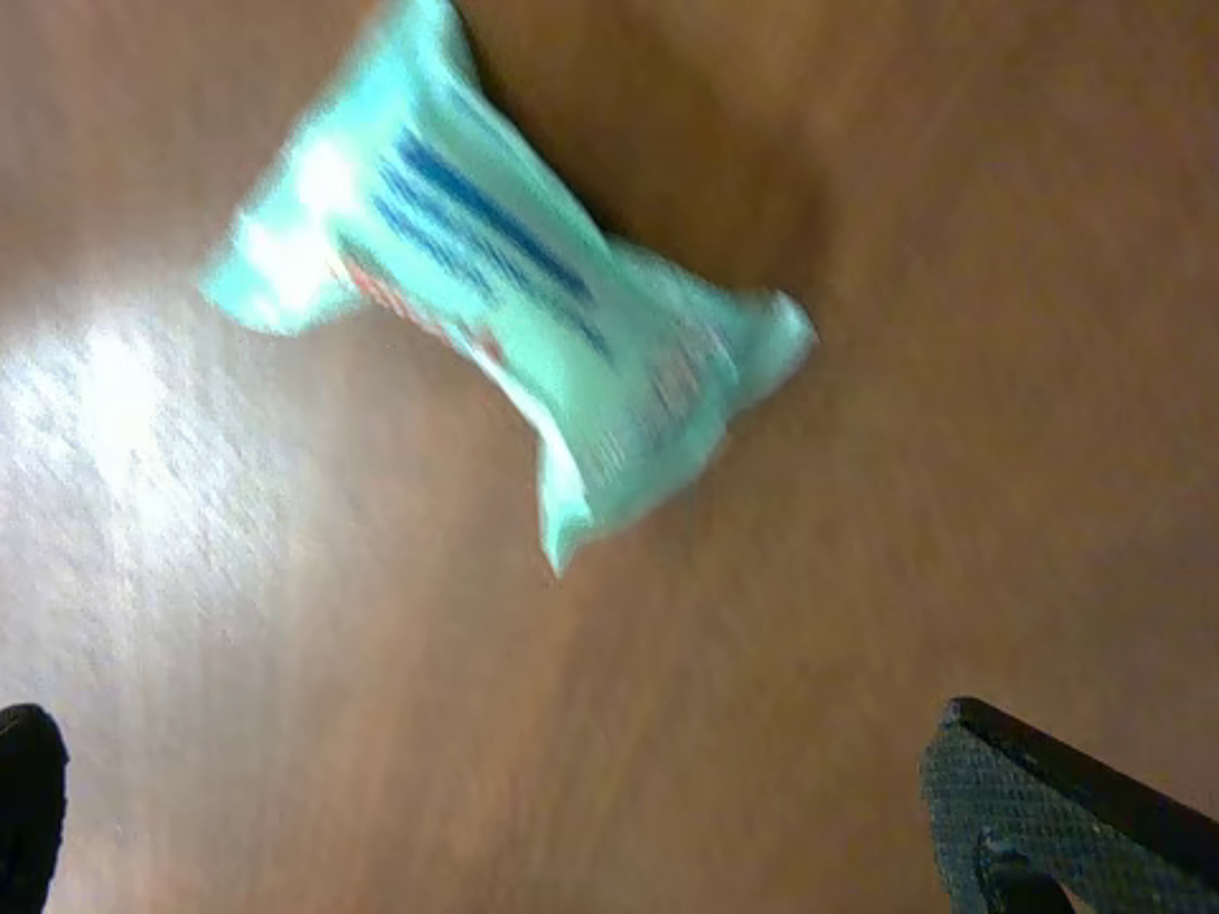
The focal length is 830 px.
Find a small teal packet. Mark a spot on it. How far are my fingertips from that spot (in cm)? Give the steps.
Where the fingertips would meet: at (515, 750), depth ≈ 9.5 cm
Small teal packet: at (412, 217), depth ≈ 16.4 cm
Ahead = object depth - fingertip depth = 16.4 - 9.5 = 6.9 cm
Right of the fingertips ≈ -2.1 cm
Down from the fingertips ≈ -8.2 cm
Total distance = √(ahead² + right² + down²) = √(6.9² + (-2.1)² + (-8.2)²) = 10.9 cm
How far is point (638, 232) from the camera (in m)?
0.202
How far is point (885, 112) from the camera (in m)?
0.178
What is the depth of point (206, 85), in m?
0.203
